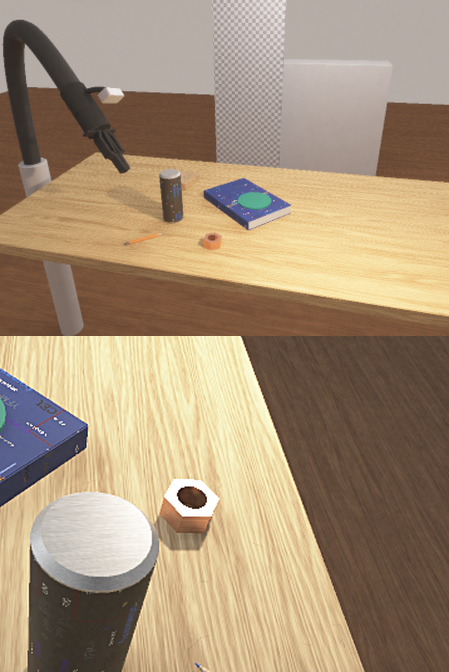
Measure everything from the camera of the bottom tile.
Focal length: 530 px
So how far away from us is the can at (x=86, y=597) in this picture? Reply in plain English. The can at (x=86, y=597) sits about 20.3cm away.
Say which is nearer to the lens: the nut at (x=192, y=498) or the spot at pixel (x=389, y=557). Reply in plain English. I'd say the nut at (x=192, y=498).
Can you tell how far the spot at pixel (x=15, y=372) is from the camera? Reply in plain English. Approximately 48.3cm.
Tell me how far into the scene the spot at pixel (x=109, y=409) sits, measured from the camera. Reply in plain English. 48.6cm, roughly.
